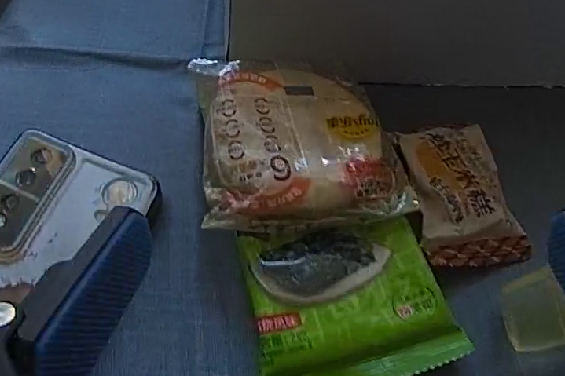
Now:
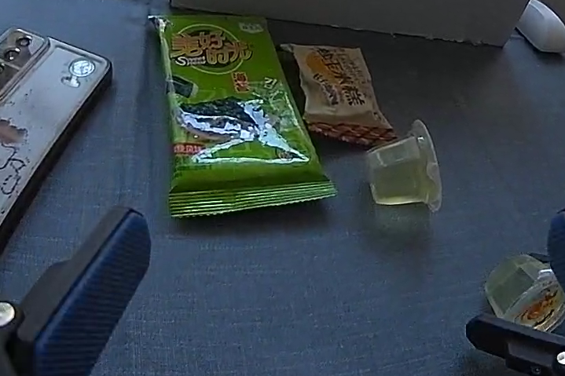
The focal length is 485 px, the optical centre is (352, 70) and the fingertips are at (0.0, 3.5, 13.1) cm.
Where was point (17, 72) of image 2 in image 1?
[36, 206]
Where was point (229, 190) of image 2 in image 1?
[337, 369]
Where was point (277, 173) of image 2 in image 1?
[397, 336]
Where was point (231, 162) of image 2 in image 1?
[336, 333]
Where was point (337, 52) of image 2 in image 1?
[454, 137]
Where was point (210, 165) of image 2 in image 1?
[310, 342]
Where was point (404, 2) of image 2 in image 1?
[521, 50]
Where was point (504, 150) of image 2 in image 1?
out of view
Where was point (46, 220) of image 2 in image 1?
out of view
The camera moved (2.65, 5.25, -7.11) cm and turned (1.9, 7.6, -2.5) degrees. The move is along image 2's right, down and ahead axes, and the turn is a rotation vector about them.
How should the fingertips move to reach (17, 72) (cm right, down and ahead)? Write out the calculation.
In image 1: (36, 206)
Lens distortion: too large to triangulate
Depth by eye ≈ 21.0 cm
Right of the camera ≈ -17.6 cm
Down from the camera ≈ 0.1 cm
From the fingertips = (right, down, depth) − fingertips = (-17.6, 0.1, 21.0) − (0.0, 3.5, 13.1) = (-17.6, -3.4, 7.9) cm
Between the fingers? no
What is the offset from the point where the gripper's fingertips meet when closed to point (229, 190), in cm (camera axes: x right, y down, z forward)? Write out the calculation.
In image 1: (337, 369)
Lens distortion: too large to triangulate
Depth by eye ≈ 21.0 cm
Right of the camera ≈ -5.6 cm
Down from the camera ≈ 5.4 cm
From the fingertips = (right, down, depth) − fingertips = (-5.6, 5.4, 21.0) − (0.0, 3.5, 13.1) = (-5.6, 1.9, 7.9) cm
Between the fingers? no
